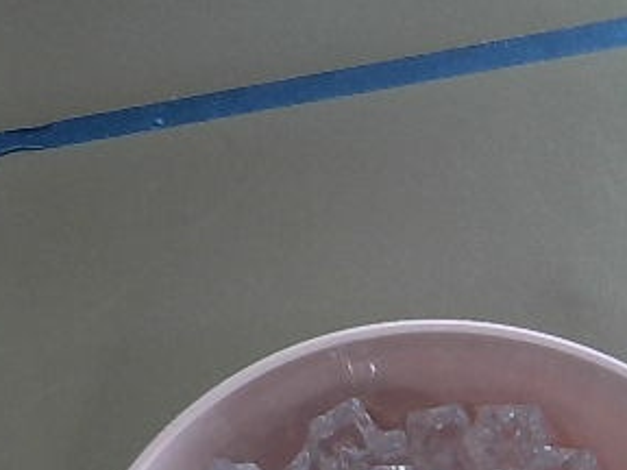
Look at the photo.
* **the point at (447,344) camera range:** 11 inches
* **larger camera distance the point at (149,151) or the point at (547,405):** The point at (149,151)
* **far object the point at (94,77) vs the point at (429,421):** The point at (94,77)
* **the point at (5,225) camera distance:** 15 inches
